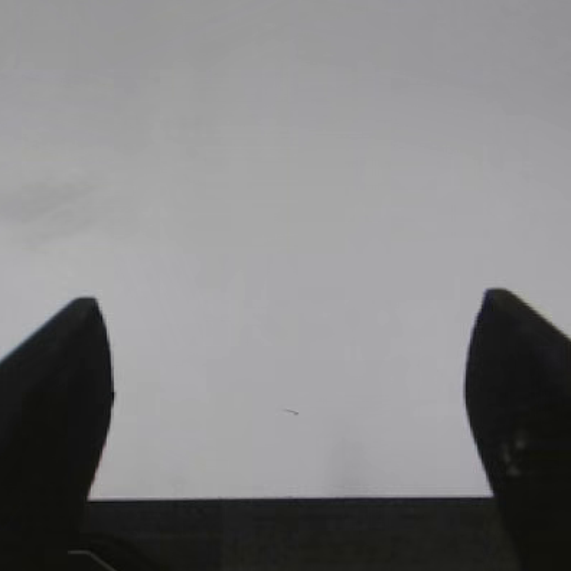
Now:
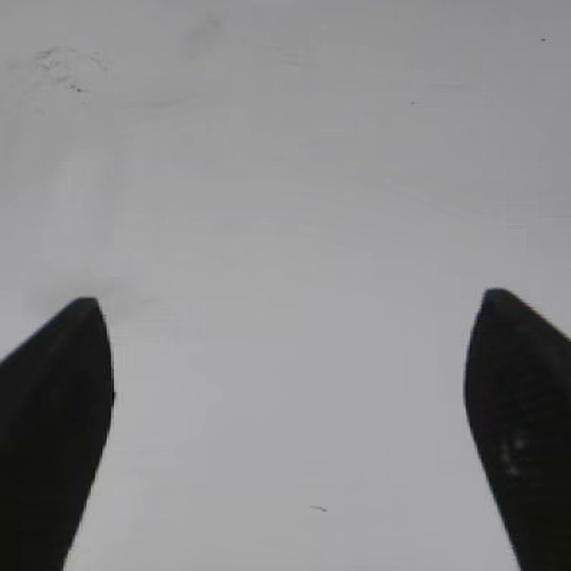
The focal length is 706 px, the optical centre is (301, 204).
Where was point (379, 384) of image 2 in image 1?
[355, 289]
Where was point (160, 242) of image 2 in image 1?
[124, 139]
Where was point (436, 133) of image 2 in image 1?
[423, 6]
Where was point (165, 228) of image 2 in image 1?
[128, 122]
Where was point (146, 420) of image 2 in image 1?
[119, 330]
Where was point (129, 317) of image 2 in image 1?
[95, 223]
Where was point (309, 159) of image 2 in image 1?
[283, 39]
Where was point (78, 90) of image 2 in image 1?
out of view
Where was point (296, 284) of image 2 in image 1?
[270, 184]
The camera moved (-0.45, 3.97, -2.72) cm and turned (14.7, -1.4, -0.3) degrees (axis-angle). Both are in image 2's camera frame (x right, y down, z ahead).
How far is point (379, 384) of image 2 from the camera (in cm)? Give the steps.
Same point in image 1: (355, 289)
Lens distortion: small
With the camera's turn undone = (355, 289) rotated by (-14.7, 1.4, 0.3) degrees = (376, 484)
Disparity in y = 484 - 384 = 100 px
Pixels from centre = 484 - 204 = 280 px
Depth = (focal length * move down - pixels from centre * move ahead) / disparity = (706 * 3.97 - 280 * (-2.72)) / 100 = (2802.82 - (-761.6)) / 100 = 3564.42 / 100 = 35.6 cm
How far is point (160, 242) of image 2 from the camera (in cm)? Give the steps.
Same point in image 1: (124, 139)
Lens distortion: small
With the camera's turn undone = (124, 139) rotated by (-14.7, 1.4, 0.3) degrees = (141, 320)
Disparity in y = 320 - 242 = 78 px
Pixels from centre = 320 - 204 = 116 px
Depth = (focal length * move down - pixels from centre * move ahead) / disparity = (706 * 3.97 - 116 * (-2.72)) / 78 = (2802.82 - (-315.52)) / 78 = 3118.34 / 78 = 40.0 cm
